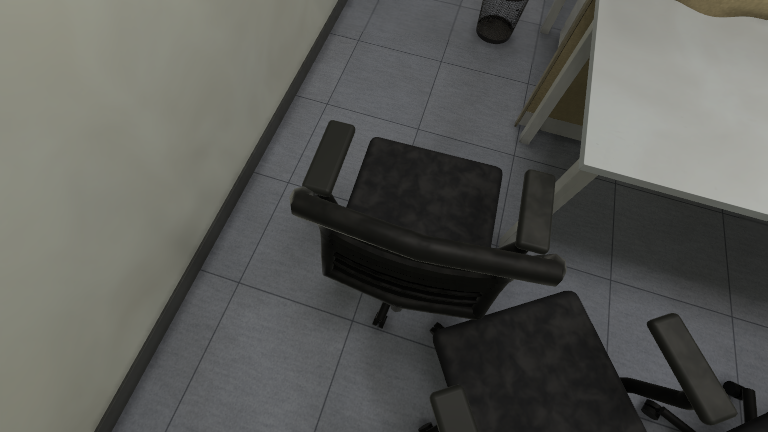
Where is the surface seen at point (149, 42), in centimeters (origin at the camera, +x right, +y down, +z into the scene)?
(-62.8, -46.4, 92.9)

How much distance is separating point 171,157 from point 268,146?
2.035 feet

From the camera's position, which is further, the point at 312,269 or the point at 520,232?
the point at 312,269

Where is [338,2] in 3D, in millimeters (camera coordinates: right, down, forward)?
(-267, -1254, 2040)

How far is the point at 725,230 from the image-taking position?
1611 millimetres

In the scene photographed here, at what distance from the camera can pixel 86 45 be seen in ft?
2.556

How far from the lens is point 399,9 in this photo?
7.057 ft

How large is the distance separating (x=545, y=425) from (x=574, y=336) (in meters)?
0.253

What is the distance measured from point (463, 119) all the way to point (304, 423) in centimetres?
154.7

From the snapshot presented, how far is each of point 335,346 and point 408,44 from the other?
5.544 ft

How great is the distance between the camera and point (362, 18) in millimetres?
2108

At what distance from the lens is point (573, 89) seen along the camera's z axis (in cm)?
151.7

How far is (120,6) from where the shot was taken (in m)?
0.827

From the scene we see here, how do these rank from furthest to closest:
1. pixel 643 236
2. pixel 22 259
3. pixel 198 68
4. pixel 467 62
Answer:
pixel 467 62, pixel 643 236, pixel 198 68, pixel 22 259

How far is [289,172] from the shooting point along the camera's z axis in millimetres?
1663

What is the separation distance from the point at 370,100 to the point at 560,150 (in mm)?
1013

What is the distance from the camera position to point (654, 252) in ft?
5.106

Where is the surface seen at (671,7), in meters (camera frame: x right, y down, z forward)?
(0.896, -0.650, 1.083)

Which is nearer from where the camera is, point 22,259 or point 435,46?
point 22,259

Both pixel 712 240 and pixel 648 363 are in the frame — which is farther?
pixel 712 240

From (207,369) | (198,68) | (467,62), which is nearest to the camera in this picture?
(198,68)

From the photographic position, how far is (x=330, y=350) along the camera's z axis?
53.17 inches

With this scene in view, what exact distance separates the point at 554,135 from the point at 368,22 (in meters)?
1.267
